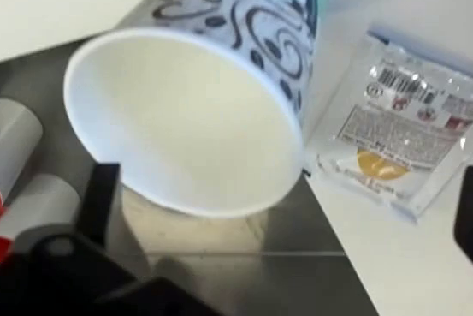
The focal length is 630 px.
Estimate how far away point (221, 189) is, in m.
0.23
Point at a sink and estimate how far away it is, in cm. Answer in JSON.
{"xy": [303, 277], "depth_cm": 71.1}
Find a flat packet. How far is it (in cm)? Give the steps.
Location: (405, 128)
Endpoints: (334, 97), (468, 158)
Apparent size = √((468 - 334)² + (158 - 97)²) = 147 px
True size ≈ 7.1 cm
Depth = focal length × true size / apparent size = 630 × 7.1 / 147 = 30.4 cm
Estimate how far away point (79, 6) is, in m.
0.35
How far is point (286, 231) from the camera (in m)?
0.70
